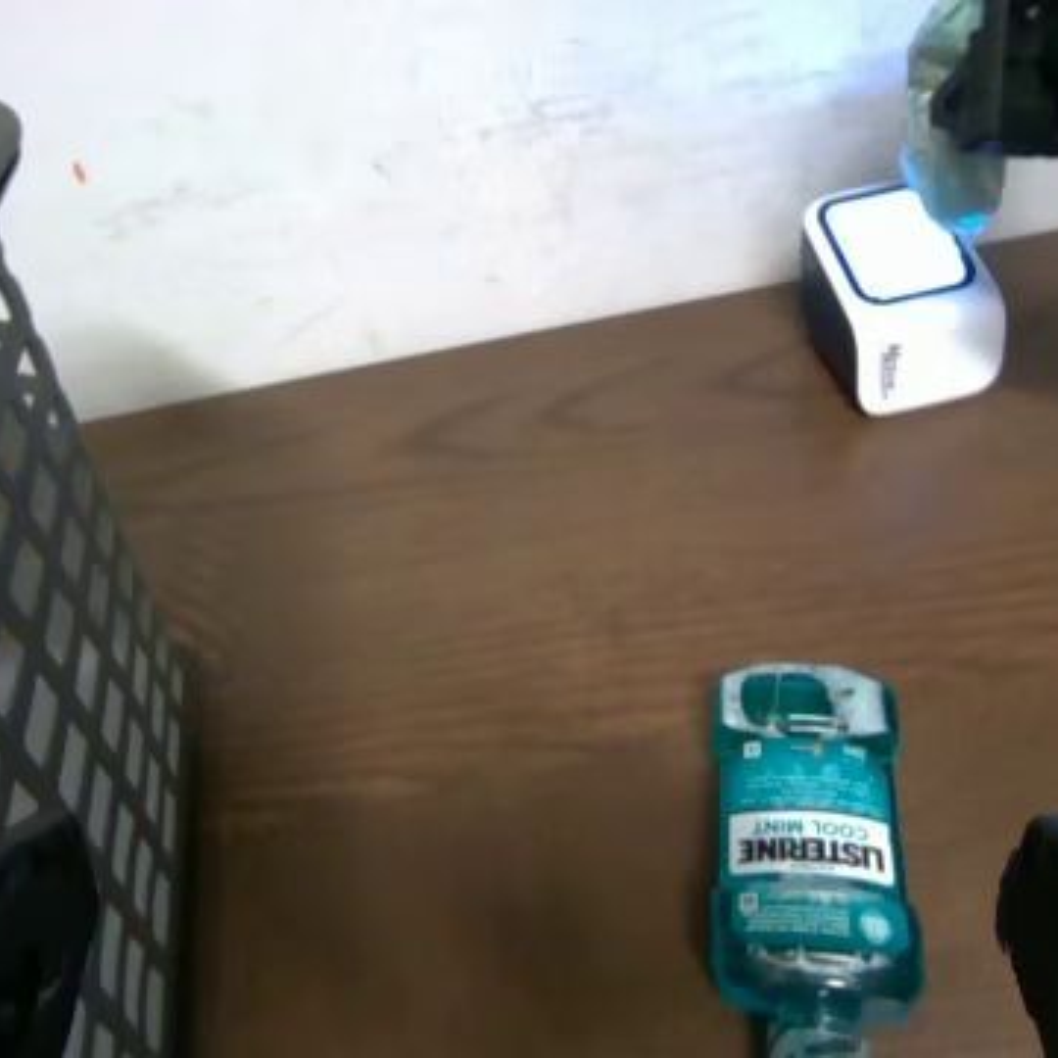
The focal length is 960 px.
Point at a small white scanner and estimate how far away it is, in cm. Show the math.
Location: (900, 298)
Opposite edges: (875, 188), (925, 402)
Size in the image = sqrt((925 - 875)^2 + (402 - 188)^2) = 220 px
Actual size ≈ 13.4 cm
Depth = focal length * actual size / size in the image = 960 * 13.4 / 220 = 58.5 cm
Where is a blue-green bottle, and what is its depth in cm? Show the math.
Location: (815, 921)
Opposite edges: (720, 863), (902, 855)
Size in the image = sqrt((902 - 720)^2 + (863 - 855)^2) = 182 px
Actual size ≈ 6.5 cm
Depth = focal length * actual size / size in the image = 960 * 6.5 / 182 = 34.3 cm
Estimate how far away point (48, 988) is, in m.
0.096
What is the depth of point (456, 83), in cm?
56.5
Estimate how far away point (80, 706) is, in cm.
29.9
